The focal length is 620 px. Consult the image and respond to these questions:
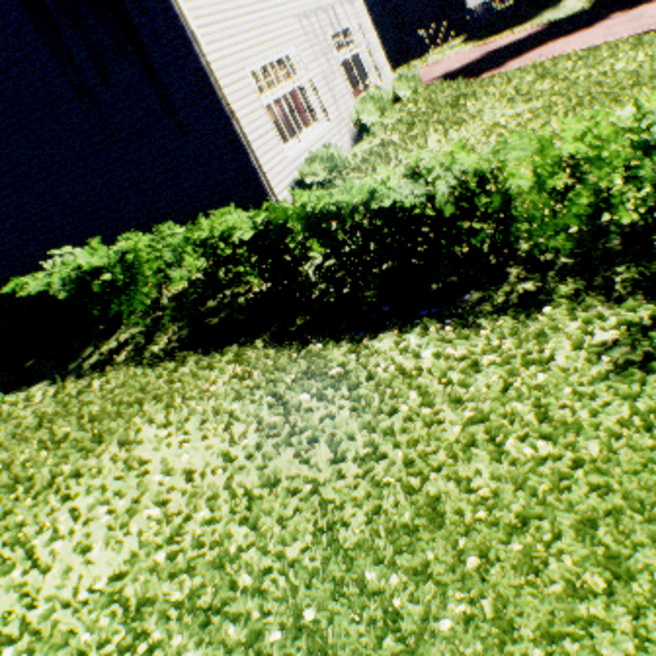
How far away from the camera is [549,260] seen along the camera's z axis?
723 centimetres

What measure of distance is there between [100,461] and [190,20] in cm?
836

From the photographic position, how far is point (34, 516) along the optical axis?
6.31 m

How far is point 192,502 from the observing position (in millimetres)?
5804

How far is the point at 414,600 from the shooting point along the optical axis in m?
4.10

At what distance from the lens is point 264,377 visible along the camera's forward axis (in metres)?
7.36

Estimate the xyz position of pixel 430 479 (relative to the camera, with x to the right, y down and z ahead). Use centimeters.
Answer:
(80, 115, 495)

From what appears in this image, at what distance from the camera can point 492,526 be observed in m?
4.35

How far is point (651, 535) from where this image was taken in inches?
153

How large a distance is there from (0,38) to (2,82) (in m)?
0.98

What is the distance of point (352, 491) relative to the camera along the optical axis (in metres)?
5.18

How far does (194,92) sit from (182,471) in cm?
842

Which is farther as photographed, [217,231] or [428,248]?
[217,231]

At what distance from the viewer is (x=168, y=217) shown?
13.9 metres

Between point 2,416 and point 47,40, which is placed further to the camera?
point 47,40

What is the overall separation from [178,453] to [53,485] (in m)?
1.47

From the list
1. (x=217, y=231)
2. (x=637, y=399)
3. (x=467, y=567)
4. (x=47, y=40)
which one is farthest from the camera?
(x=47, y=40)

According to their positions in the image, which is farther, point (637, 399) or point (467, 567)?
point (637, 399)

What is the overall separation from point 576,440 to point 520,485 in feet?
1.92

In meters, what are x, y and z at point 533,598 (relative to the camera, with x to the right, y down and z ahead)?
(1.24, 1.60, 3.88)

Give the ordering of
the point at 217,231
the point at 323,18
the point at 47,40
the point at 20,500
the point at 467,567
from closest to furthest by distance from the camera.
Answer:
the point at 467,567 < the point at 20,500 < the point at 217,231 < the point at 47,40 < the point at 323,18

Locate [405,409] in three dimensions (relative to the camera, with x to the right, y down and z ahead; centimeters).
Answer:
(71, 72, 582)

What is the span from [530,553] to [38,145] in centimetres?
1389
